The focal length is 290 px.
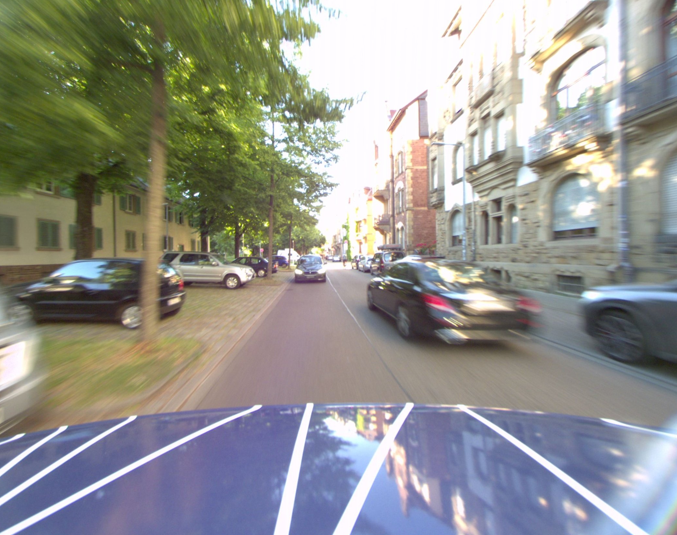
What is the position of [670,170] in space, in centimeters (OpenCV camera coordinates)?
(757, -224, 753)

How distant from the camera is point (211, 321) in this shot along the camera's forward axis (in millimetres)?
7117

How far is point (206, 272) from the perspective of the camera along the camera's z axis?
12.4 meters

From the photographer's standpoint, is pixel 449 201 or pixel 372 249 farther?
pixel 372 249

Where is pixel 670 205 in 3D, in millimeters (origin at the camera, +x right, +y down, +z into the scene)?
(7604, -1453, 7604)

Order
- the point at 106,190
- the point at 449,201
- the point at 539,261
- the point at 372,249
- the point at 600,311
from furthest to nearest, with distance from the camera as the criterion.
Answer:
the point at 372,249
the point at 449,201
the point at 106,190
the point at 539,261
the point at 600,311

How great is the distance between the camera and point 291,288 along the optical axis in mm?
15077

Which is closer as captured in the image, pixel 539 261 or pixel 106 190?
pixel 539 261

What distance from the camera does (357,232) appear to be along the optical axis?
55.5 meters

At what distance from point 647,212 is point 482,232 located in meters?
7.18

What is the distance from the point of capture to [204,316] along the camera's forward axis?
7.68 meters

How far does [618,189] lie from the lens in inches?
332

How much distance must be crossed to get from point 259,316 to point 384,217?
24.5 meters

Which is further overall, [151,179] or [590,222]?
[590,222]

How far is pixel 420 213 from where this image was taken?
25.8m

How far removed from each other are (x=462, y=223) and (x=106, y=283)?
16.6m

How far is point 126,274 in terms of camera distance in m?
6.33

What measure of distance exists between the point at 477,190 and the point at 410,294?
38.0ft

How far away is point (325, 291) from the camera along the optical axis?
1402 cm

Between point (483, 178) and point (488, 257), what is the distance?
11.9ft

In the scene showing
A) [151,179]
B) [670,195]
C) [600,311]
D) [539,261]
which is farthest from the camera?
[539,261]

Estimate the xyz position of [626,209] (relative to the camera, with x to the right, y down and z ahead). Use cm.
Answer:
(730, -148, 829)

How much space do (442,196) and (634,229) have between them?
36.6 ft
